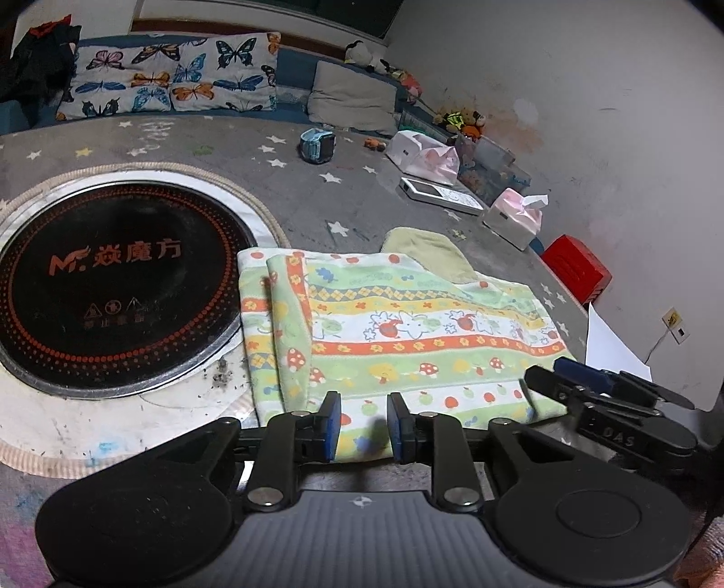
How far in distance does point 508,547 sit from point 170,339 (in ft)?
0.658

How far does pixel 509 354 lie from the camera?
0.255 m

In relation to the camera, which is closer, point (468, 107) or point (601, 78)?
point (601, 78)

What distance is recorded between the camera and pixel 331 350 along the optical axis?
7.79 inches

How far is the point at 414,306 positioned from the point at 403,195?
0.866 feet

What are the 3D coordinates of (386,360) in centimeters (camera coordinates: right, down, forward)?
(1.4, 2.6, 20.6)

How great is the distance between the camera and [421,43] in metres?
2.015

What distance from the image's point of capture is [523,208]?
1.583ft

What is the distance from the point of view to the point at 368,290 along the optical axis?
24.5 cm

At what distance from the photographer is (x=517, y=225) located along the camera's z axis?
1.616ft

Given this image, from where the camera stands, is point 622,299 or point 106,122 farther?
point 622,299

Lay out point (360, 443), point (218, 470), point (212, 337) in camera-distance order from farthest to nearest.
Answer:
point (212, 337), point (360, 443), point (218, 470)

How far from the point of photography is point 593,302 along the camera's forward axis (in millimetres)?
1467

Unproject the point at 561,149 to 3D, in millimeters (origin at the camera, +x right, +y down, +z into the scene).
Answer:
(1107, -951, 1470)

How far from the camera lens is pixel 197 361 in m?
0.180

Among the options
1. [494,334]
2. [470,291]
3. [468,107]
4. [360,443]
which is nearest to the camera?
[360,443]

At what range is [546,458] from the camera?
0.245ft

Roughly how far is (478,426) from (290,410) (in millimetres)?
117

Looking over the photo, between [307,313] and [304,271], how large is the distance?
3.6 cm

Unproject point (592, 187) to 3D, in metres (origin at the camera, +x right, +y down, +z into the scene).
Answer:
(1.211, -0.699, 1.382)

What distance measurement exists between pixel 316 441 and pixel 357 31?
3.180m

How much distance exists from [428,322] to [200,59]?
6.023 ft

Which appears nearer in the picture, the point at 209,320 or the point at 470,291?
the point at 209,320
